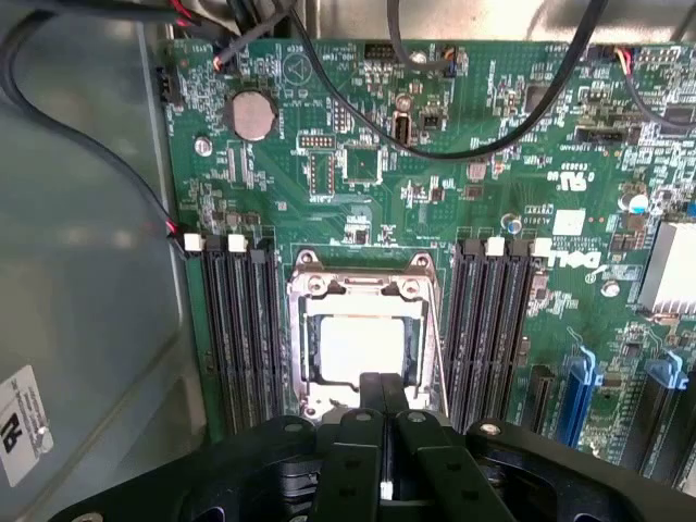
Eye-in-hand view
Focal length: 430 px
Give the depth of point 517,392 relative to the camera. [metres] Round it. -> Its depth is about 0.24 metres.
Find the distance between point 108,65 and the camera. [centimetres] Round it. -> Maybe 15 centimetres.
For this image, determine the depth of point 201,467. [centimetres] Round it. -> 9 centimetres, roughly.
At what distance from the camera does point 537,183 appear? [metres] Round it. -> Close to 0.19 metres.
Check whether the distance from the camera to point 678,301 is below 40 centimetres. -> yes
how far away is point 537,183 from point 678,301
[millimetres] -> ~88 millimetres
